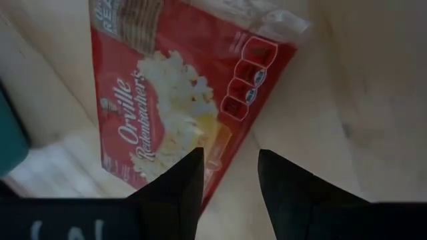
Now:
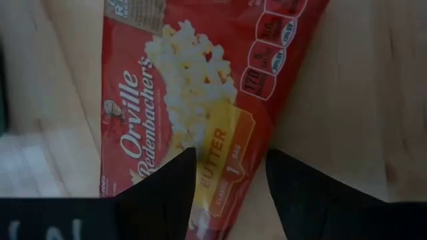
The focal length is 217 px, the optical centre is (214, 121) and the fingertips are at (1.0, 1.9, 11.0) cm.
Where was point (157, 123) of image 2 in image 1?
[151, 121]
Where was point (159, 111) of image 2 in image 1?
[152, 114]
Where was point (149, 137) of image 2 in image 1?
[144, 130]
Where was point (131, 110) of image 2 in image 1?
[126, 108]
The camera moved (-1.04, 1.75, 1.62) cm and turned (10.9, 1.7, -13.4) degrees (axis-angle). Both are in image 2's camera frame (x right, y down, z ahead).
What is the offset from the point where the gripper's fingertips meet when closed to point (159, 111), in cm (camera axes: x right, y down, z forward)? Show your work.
Match in image 1: (152, 114)
Lens distortion: small
Without the rotation = (152, 114) rotated by (-10.9, -1.7, 13.4) degrees = (143, 140)
Parallax in y = 140 - 111 = 29 px
Pixels from centre = 140 - 121 = 19 px
Depth = (focal length * move down - pixels from centre * move ahead) / parallax = (217 * 1.75 - 19 * 1.62) / 29 = (379.75 - 30.78) / 29 = 348.97 / 29 = 12.0 cm
Right of the camera = (x - centre x) * depth / focal length = (159 - 214) * 12.0 / 217 = -3.0 cm
Down from the camera = (y - centre y) * depth / focal length = (111 - 121) * 12.0 / 217 = -0.6 cm
From the fingertips = (right, down, depth) - fingertips = (-3.0, -0.6, 12.0) - (1.0, 1.9, 11.0) = (-4.0, -2.5, 1.0) cm
Is that point where the fingertips would close? no
